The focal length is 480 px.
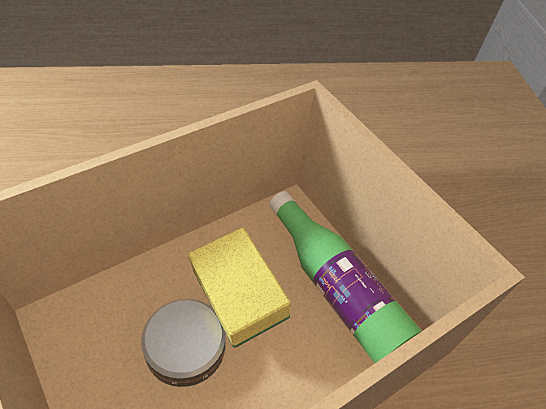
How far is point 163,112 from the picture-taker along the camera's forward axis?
2.444 feet

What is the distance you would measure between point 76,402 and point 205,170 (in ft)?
0.89

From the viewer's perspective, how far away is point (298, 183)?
2.185 feet

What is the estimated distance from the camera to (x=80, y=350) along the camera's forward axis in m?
0.50

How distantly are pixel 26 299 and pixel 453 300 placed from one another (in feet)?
1.48

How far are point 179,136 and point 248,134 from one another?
0.09 m

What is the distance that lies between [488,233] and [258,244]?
0.32 m

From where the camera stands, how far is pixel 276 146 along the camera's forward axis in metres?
0.58

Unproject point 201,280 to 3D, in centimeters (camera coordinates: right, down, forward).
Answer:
(-7.2, 7.7, 48.4)

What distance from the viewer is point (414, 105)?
31.79 inches

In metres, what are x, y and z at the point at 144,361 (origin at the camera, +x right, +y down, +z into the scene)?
(-0.135, 0.164, 0.500)

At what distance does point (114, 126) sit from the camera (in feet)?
2.35

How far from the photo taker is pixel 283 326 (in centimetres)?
53.7

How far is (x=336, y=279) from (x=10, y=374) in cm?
31.5

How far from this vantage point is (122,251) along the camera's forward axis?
55.5 centimetres

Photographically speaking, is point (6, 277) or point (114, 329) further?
point (114, 329)

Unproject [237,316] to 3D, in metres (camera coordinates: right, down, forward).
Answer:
(-0.034, 0.108, 0.459)

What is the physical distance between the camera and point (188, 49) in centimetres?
230.2

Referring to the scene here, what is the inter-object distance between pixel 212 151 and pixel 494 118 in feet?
1.74
